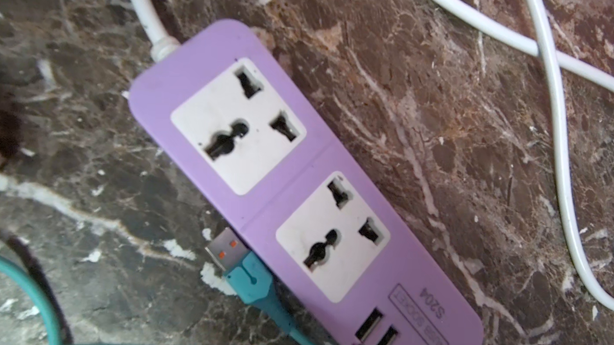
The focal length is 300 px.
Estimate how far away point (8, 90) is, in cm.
10.7
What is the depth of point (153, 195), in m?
0.12
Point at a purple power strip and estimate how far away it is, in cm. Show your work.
Location: (404, 290)
Opposite edges: (267, 265), (367, 176)
Size in pixels = sqrt((367 - 267)**2 + (265 - 176)**2) = 134 px
True size ~ 4.8 cm
Depth = focal length * true size / size in pixels = 300 * 4.8 / 134 = 10.7 cm
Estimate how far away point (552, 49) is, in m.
0.17
